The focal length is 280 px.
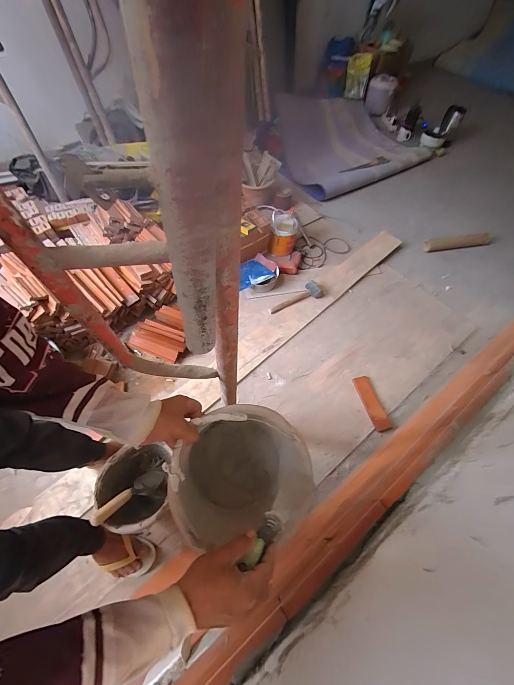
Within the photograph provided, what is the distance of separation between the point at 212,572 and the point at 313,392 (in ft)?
3.040

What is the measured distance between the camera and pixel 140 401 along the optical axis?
37.9 centimetres

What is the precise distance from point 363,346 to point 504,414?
809mm

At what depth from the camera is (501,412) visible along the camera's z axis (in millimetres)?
545

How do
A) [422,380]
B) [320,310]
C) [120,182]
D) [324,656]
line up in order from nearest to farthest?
[324,656], [422,380], [320,310], [120,182]

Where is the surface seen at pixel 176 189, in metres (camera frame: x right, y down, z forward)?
(-0.052, -0.099, 0.180)

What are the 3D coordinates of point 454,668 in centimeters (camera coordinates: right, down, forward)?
(14.5, 23.9, 20.5)

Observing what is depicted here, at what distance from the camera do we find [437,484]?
48.9 centimetres

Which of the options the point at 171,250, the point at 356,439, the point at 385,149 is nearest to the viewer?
the point at 171,250

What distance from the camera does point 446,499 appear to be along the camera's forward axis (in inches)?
16.49

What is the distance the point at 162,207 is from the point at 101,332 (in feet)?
0.886

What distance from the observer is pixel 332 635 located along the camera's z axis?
346 mm

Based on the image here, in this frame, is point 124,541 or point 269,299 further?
point 269,299

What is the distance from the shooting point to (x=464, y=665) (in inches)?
7.89

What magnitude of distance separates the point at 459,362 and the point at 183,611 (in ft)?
4.759

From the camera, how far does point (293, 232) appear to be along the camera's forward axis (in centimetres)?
149.9

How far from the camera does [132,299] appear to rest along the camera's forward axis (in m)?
1.218

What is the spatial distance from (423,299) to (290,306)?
0.730 meters

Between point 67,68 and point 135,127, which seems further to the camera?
point 135,127

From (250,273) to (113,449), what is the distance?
3.212 feet

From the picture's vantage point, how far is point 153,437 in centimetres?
38.6

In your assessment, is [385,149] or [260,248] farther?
[385,149]

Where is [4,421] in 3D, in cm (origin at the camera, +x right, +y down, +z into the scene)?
(-54.8, 17.1, 60.6)
